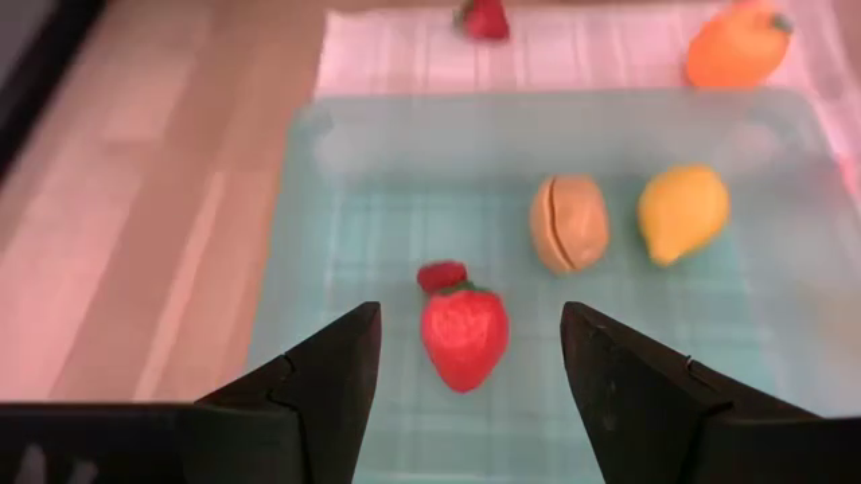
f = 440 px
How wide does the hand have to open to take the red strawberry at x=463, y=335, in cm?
About 4.0 centimeters, judging by the image.

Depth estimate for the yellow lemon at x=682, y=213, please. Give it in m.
That's 0.219 meters.

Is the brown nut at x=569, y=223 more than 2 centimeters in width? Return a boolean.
True

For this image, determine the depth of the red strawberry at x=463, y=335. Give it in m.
Roughly 0.192 meters.

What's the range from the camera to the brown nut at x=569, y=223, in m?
The camera is 0.220 meters from the brown nut at x=569, y=223.

